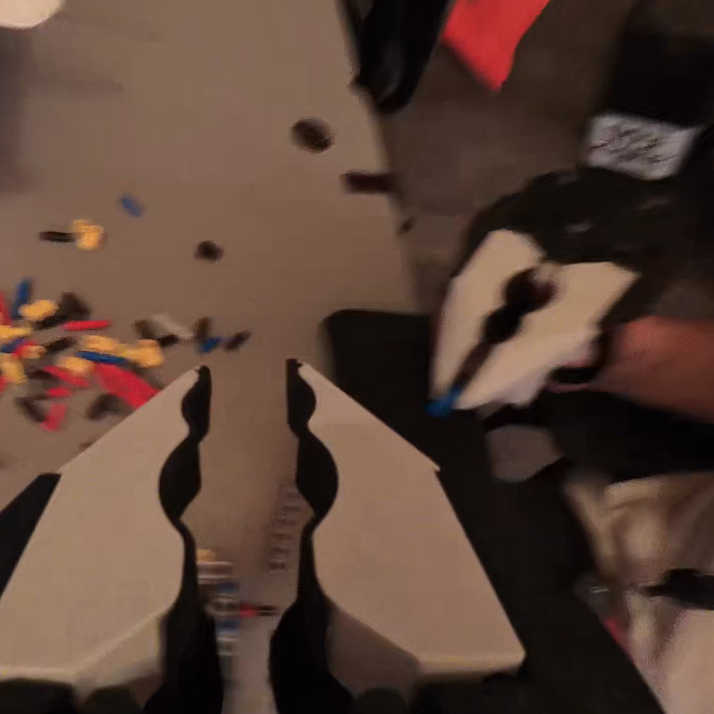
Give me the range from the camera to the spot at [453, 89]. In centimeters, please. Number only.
201.1
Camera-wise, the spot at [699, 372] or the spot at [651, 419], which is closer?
spot at [699, 372]
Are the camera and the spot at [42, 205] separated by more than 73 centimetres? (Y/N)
N
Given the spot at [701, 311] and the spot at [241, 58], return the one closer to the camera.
spot at [241, 58]
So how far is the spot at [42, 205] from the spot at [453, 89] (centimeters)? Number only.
194.1
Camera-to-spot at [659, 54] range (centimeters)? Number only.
25.0
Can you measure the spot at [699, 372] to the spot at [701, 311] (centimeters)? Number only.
166.6
